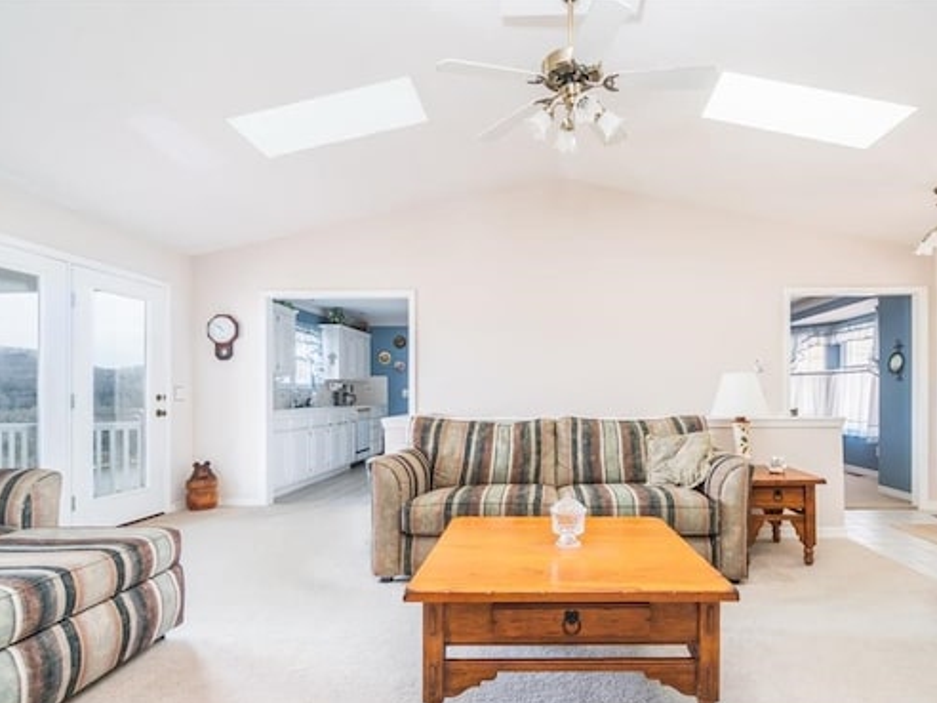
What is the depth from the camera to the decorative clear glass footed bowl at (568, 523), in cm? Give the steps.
Edge pixels: (568, 492), (568, 548)
Actual span across the view ≈ 21.2 cm
Span in the image = 548 − 492 = 56 px
Focal length ≈ 550 px
Depth = focal length × actual span ÷ span in the image = 550 × 21.2 ÷ 56 = 208.2 cm
